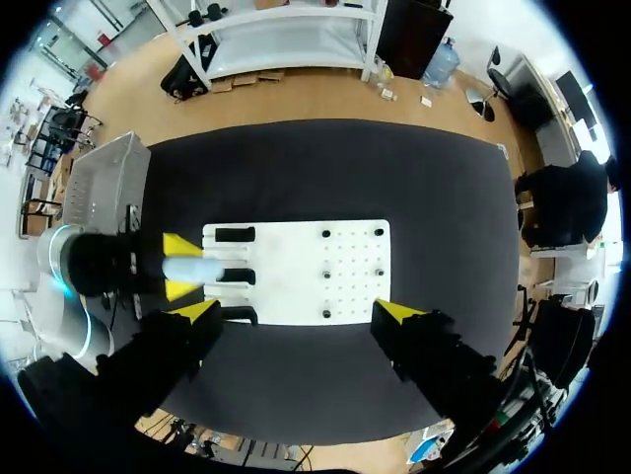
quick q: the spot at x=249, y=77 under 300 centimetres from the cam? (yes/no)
yes
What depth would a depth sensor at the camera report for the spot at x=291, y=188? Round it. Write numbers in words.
thirty-two centimetres
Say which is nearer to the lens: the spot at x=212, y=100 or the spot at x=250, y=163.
the spot at x=250, y=163
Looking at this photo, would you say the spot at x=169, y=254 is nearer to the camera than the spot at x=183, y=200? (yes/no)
yes
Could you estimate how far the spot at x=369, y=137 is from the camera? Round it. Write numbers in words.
thirty-two centimetres
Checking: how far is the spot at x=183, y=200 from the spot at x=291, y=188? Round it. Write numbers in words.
twenty centimetres
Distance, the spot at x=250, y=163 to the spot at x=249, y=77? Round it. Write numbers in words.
one hundred twenty-eight centimetres
